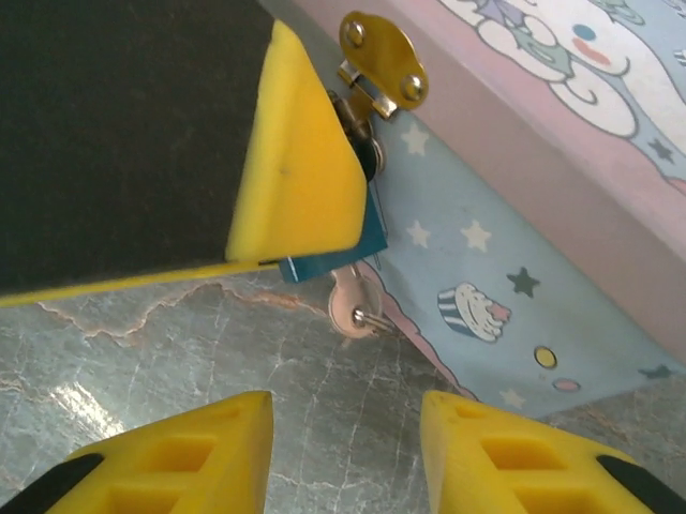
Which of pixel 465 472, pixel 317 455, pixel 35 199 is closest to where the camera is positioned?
pixel 35 199

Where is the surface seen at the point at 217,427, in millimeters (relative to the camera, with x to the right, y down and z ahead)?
(-23, 31, 73)

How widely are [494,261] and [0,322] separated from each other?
20.2 cm

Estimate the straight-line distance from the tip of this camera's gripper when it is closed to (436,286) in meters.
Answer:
0.039

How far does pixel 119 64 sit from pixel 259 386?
147 millimetres

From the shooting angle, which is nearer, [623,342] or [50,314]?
[623,342]

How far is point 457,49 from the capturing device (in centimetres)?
7.3

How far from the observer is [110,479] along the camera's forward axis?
5.9 centimetres

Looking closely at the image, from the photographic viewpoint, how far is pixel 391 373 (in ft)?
0.571

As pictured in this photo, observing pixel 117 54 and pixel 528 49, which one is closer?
pixel 117 54

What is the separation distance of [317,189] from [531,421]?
5.6cm

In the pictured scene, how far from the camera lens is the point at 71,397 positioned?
17.0 centimetres

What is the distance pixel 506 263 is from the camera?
3.38 inches

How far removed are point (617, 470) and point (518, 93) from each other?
0.061 m

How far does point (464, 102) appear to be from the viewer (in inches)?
2.92

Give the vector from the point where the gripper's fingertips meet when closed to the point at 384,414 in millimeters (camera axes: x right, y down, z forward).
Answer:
(15, 30, 76)

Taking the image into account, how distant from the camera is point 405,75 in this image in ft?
0.262

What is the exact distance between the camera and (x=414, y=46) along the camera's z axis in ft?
0.249

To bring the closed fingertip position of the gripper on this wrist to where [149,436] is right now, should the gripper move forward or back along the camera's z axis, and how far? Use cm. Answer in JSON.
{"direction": "back", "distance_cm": 2.3}

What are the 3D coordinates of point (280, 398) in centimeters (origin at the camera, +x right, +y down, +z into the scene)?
(-2.7, 6.0, 17.1)

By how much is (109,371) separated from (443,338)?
0.453 feet

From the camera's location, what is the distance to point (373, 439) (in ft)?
0.549

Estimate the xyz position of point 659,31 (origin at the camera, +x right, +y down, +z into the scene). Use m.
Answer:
(0.085, -0.060, 0.113)

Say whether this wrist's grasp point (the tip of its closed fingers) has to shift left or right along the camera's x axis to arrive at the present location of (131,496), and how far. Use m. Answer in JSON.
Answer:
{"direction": "left", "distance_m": 0.031}

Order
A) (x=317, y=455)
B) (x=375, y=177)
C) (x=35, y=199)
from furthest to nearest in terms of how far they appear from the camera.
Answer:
(x=317, y=455)
(x=375, y=177)
(x=35, y=199)

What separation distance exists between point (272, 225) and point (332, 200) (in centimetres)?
1.9
